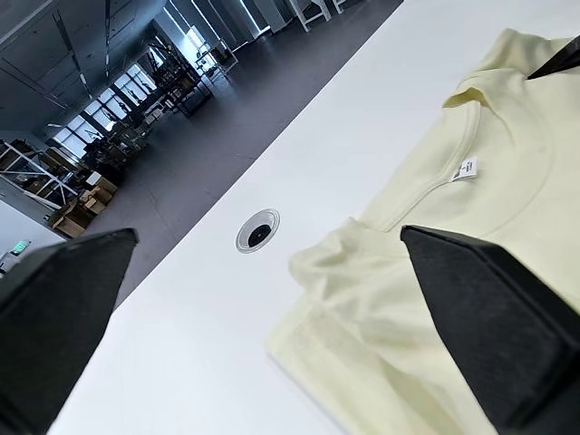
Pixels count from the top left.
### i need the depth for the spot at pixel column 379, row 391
6.1 in

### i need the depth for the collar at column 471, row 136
9.5 in

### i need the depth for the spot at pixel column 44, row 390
2.2 in

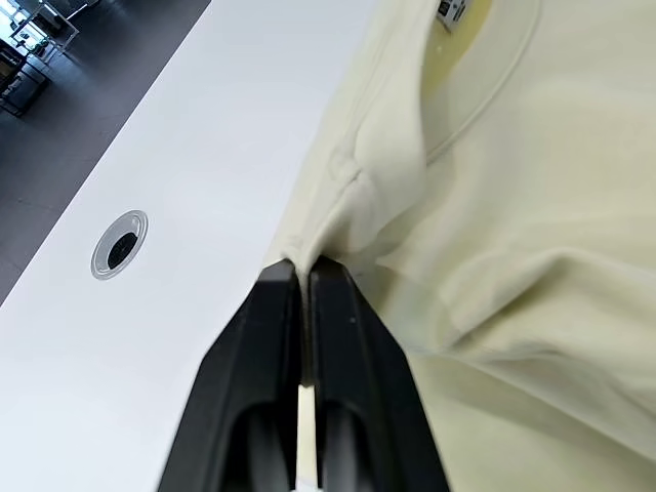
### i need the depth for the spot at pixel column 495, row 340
3.2 in

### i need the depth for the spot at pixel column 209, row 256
8.7 in

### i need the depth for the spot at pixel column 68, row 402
8.7 in

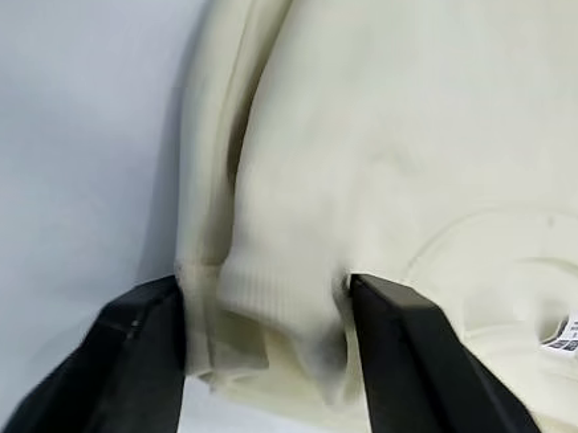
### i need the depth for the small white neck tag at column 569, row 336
5.6 in

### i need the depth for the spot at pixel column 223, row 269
3.4 in

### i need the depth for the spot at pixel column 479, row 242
5.0 in

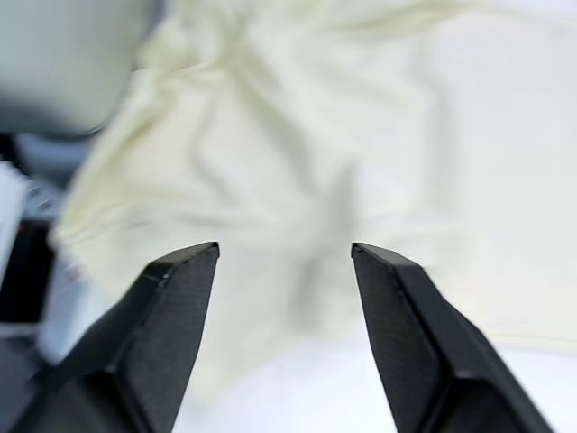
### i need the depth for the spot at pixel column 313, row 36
9.0 in

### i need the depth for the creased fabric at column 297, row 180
7.5 in

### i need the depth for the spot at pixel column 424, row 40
9.5 in

